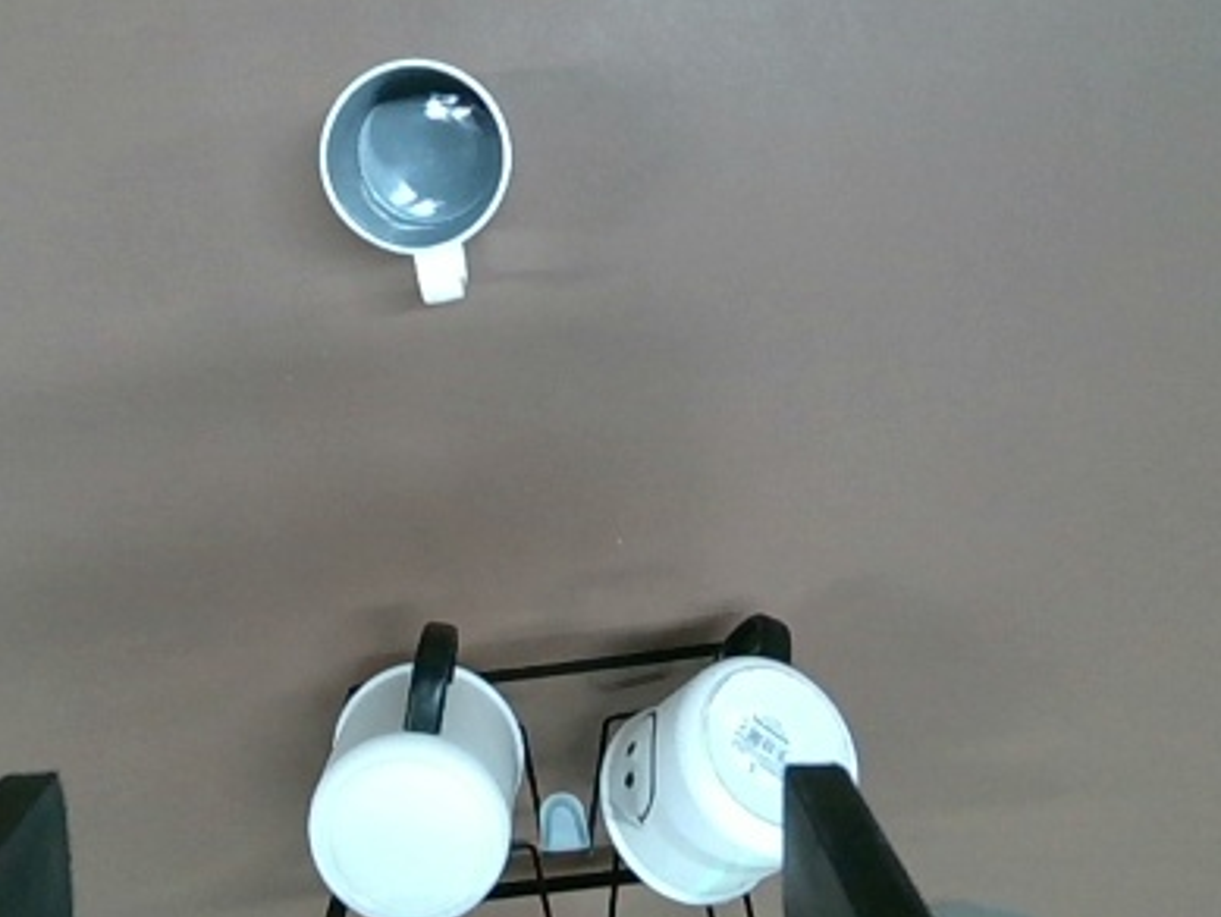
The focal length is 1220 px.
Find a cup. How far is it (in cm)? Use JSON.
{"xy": [692, 780], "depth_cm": 51.4}
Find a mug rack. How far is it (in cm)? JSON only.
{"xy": [572, 827], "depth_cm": 54.6}
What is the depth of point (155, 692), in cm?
66.7
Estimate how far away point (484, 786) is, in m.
0.52
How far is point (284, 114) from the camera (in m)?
0.61
